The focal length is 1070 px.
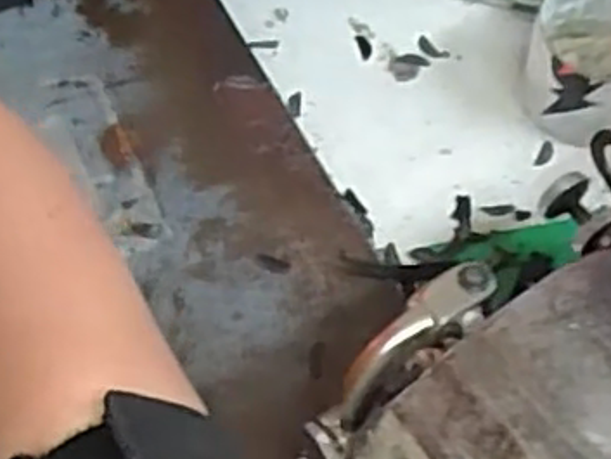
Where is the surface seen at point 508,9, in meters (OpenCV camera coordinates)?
(0.106, -0.116, 0.569)

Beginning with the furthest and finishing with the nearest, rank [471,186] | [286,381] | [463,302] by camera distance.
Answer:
[471,186] > [286,381] > [463,302]

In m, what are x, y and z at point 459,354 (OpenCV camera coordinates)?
(0.046, 0.038, 0.325)

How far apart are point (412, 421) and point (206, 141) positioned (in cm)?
23.8

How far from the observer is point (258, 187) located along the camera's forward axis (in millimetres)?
508

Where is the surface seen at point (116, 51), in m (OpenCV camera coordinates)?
(-0.096, -0.091, 0.546)

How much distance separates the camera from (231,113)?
0.530m

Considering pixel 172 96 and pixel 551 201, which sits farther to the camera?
pixel 172 96

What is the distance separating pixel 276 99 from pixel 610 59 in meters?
0.169

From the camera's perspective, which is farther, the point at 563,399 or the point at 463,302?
the point at 463,302

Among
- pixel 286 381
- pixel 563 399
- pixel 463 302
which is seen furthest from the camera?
pixel 286 381

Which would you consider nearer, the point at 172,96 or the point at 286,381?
the point at 286,381

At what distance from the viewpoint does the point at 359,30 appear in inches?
22.10

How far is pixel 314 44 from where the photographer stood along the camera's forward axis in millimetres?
555

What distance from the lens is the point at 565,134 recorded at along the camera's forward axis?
52.4 centimetres

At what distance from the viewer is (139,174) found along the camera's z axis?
0.509 m

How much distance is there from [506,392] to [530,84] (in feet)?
0.856

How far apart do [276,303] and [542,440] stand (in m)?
0.195

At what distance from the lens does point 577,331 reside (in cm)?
32.0

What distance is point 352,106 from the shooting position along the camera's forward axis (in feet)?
1.766

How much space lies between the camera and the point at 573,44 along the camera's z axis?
0.544 m

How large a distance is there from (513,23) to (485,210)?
0.116 meters
